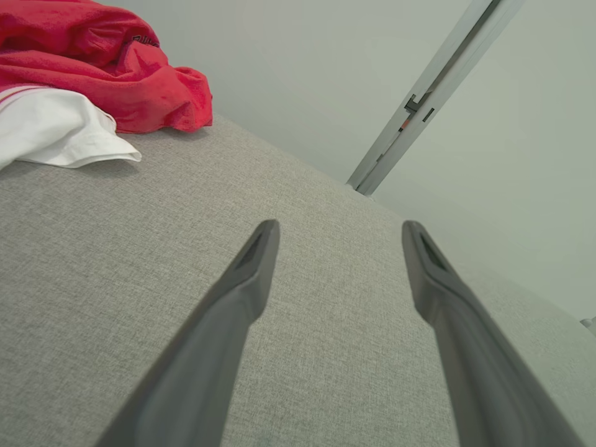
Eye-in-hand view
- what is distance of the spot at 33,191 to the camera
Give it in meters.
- About 0.218 m
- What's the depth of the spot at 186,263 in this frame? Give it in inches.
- About 9.0 in
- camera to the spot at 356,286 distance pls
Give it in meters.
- About 0.288 m
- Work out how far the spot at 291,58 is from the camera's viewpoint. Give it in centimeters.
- About 61.6 cm
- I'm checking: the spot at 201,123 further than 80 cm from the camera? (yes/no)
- No
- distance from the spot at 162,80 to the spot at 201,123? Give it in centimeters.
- About 6.0 cm
